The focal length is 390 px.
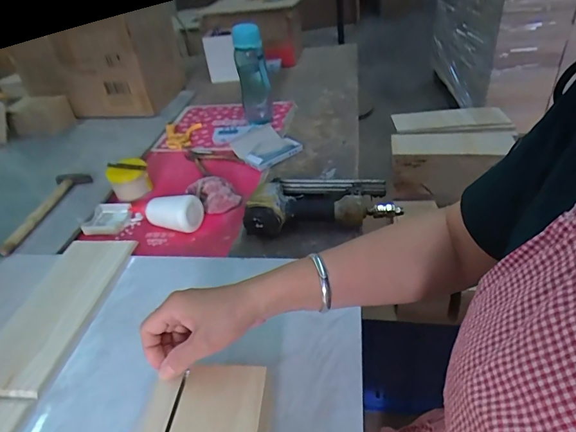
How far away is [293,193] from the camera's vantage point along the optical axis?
71.5 centimetres

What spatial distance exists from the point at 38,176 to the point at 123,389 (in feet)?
2.724

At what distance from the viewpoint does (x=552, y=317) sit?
189mm

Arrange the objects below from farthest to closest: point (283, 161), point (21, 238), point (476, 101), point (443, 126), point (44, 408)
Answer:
point (476, 101)
point (443, 126)
point (283, 161)
point (21, 238)
point (44, 408)

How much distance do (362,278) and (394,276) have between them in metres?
0.031

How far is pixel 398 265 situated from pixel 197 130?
2.689 feet

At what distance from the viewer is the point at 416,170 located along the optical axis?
0.941 m

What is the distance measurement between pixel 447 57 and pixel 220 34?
6.072 feet

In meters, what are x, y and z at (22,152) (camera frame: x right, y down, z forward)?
(-0.714, -0.172, 1.057)

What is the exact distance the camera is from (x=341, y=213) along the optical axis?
2.100ft

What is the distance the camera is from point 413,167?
3.082ft

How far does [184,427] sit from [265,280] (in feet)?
0.483

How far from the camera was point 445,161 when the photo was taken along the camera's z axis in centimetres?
94.3

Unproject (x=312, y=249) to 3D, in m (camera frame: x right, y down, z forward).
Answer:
(0.039, 0.054, 0.642)

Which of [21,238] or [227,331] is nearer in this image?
[227,331]

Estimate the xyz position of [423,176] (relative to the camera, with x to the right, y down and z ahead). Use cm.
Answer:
(32.6, -9.5, 94.1)

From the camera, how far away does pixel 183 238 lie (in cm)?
69.4

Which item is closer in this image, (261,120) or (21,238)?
(21,238)

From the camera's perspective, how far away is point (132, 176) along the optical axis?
0.778 m

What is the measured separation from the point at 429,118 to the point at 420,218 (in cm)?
71.7

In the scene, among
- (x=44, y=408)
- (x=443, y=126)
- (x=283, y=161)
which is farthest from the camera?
(x=443, y=126)

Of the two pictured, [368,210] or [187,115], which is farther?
[187,115]

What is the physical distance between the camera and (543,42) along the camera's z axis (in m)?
1.699
